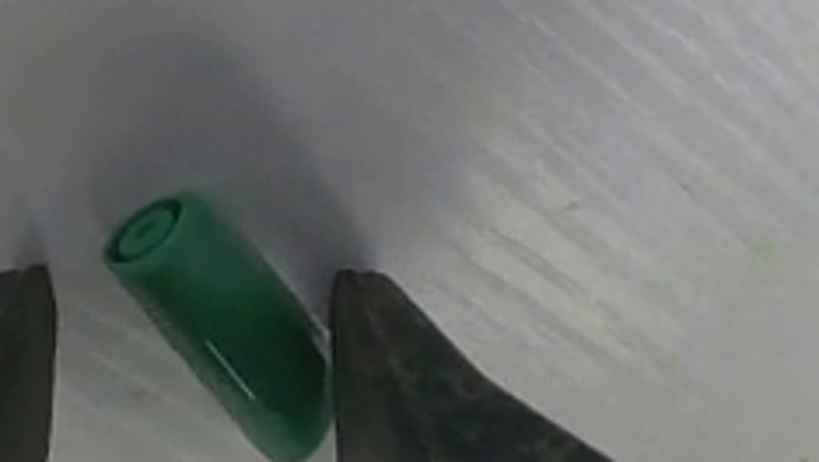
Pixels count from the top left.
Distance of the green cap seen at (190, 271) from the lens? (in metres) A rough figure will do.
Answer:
Maybe 0.14 metres.
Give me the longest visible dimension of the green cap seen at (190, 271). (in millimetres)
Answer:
It measures roughly 30 millimetres.
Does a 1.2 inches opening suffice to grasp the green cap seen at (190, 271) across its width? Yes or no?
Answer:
yes
